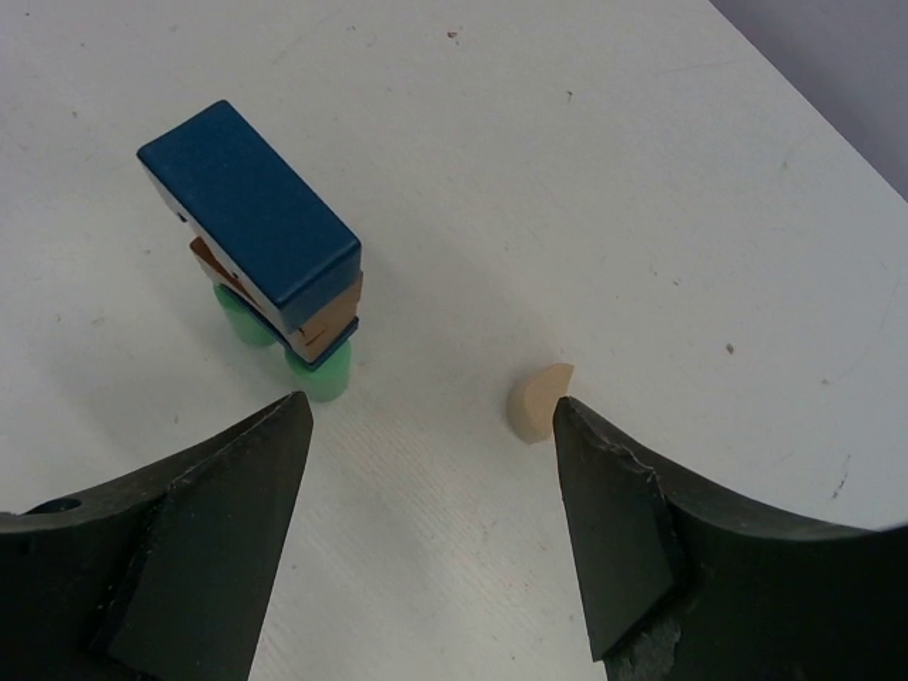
Q1. How far must the fingertips go to be at the stiff tan wooden block at <534, 397>? Use cm. Number only.
A1. 15.7

Q2. Question for the scene: gripper goes 10 cm ahead in its facing direction — is the blue block at <257, 209> still beyond it?
A2. no

Q3. To get my fingers lined up with the blue block at <257, 209>, which way and how far do I move sideways? Use cm. Number only. Positive means right.
A3. -4.7

